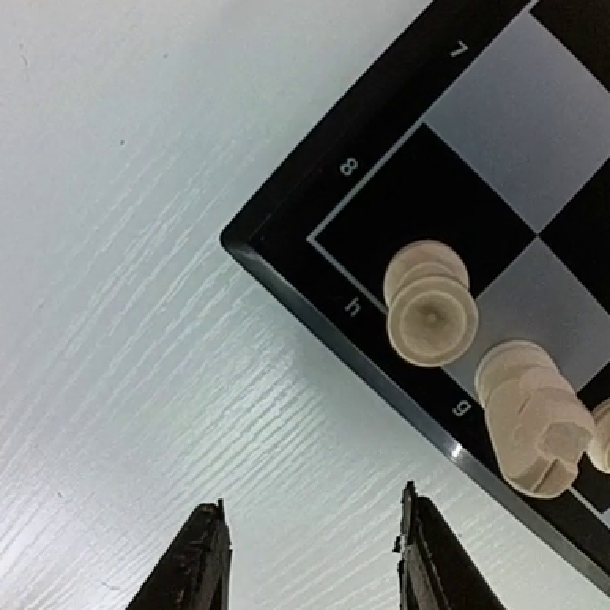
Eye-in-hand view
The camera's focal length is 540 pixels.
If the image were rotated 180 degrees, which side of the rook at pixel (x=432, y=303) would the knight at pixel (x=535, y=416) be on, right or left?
Left.
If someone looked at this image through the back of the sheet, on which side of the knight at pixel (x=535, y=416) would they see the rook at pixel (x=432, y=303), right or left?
Right.
